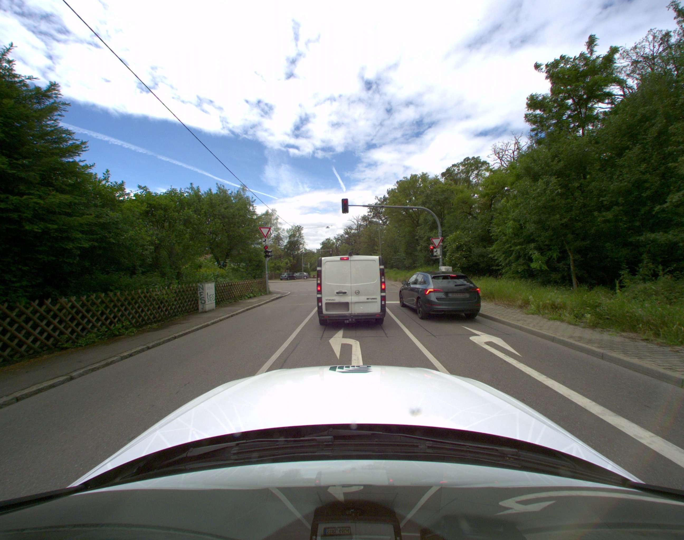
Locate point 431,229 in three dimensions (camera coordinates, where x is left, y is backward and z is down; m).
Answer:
(-8.70, -26.18, -3.96)

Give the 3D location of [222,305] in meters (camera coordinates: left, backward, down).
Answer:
(5.62, -11.60, 1.65)

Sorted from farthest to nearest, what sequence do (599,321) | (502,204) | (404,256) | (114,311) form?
(404,256) > (502,204) > (114,311) > (599,321)

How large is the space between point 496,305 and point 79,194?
1218 cm

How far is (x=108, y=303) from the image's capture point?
6208mm

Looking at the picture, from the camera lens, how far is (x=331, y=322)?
669 centimetres

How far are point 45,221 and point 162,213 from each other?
3.82 m

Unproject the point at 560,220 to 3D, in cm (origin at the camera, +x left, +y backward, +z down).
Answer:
(-974, -1168, -217)

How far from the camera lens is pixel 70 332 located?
535 centimetres

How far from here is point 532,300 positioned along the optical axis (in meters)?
8.03

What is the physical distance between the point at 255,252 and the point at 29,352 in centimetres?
1368

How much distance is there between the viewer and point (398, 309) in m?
9.59

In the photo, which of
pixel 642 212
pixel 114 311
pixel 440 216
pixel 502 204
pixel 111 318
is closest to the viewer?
pixel 111 318

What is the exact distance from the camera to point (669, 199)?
303 inches

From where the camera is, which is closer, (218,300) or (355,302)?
(355,302)

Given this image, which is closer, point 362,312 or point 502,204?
point 362,312

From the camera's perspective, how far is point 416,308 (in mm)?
8341

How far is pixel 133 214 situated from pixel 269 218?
5985 centimetres

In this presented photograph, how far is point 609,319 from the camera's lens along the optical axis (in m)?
5.74

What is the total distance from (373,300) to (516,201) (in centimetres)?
1444

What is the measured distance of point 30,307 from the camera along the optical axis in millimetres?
5230

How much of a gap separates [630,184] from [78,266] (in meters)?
17.4

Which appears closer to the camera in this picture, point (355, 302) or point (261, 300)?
point (355, 302)
